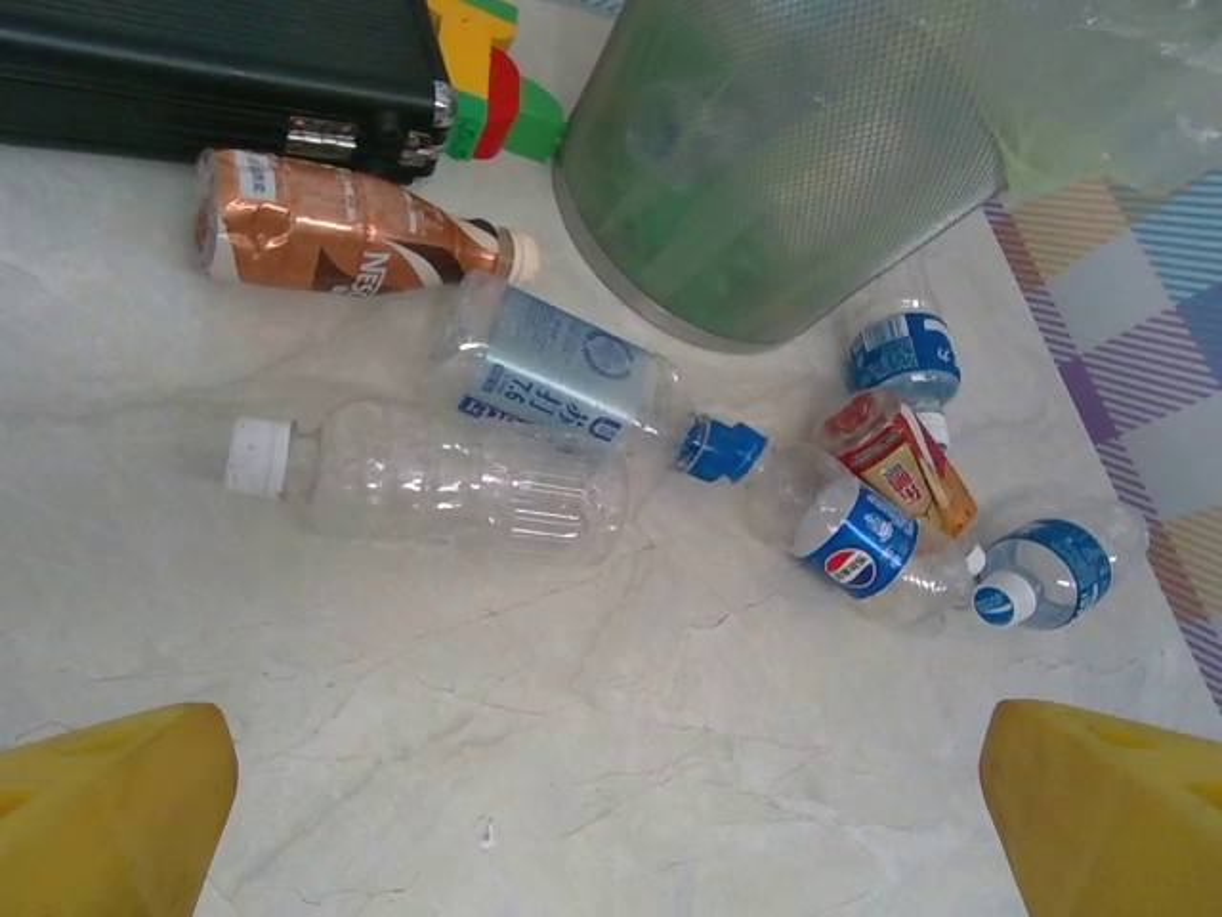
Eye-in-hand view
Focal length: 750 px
Operator: Teleop here, how wide is the bottle at <388, 472> so I can set the jaws?
Robot: 5.0 centimetres
Operator: For this image, determine the depth of the white cap at <256, 467>.
Robot: 27.9 centimetres
Operator: distance the black case at <333, 81> and the white cap at <256, 467>
Robot: 18.8 centimetres
